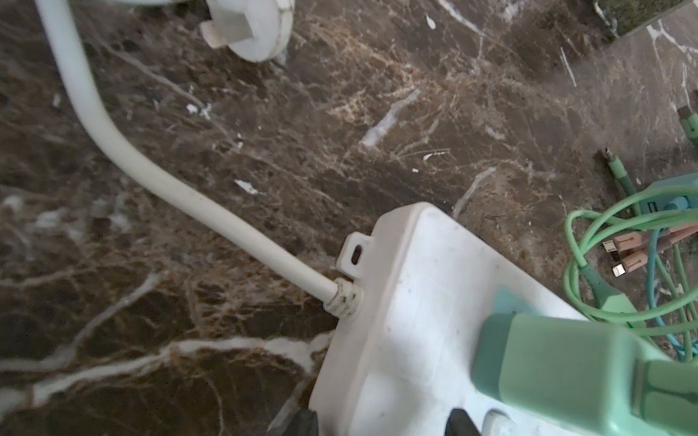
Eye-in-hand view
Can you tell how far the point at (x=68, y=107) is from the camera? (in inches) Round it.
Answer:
4
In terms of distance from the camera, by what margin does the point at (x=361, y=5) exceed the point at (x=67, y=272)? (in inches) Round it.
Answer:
2
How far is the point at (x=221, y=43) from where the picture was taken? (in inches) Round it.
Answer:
4
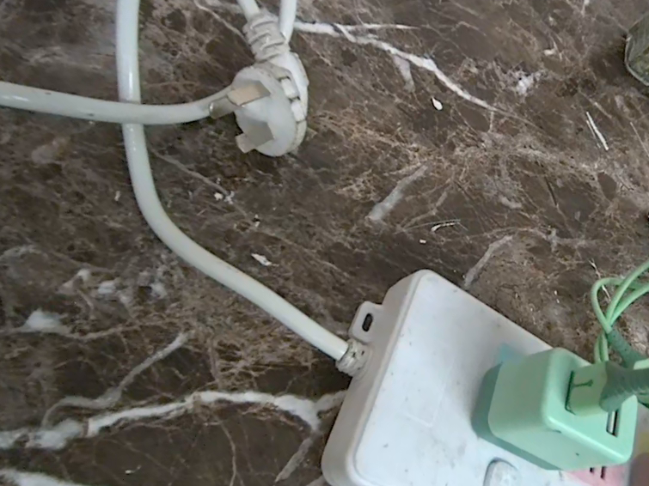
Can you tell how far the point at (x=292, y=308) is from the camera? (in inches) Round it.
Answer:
9
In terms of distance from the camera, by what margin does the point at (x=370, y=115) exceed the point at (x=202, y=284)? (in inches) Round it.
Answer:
2
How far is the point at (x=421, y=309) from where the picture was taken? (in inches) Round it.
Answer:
9
